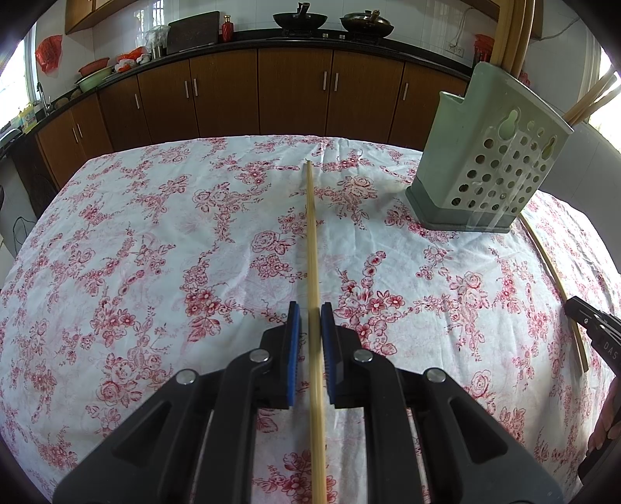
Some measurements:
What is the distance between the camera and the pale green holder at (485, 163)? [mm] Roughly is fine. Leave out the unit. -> 131
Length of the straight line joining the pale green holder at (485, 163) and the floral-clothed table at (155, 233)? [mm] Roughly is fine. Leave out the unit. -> 260
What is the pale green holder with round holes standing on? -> The table with the floral cloth
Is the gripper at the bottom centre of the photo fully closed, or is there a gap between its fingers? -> It is slightly open, with a narrow gap between its fingers.
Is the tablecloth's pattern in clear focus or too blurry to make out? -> In clear focus
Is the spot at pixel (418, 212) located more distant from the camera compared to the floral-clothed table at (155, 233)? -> yep
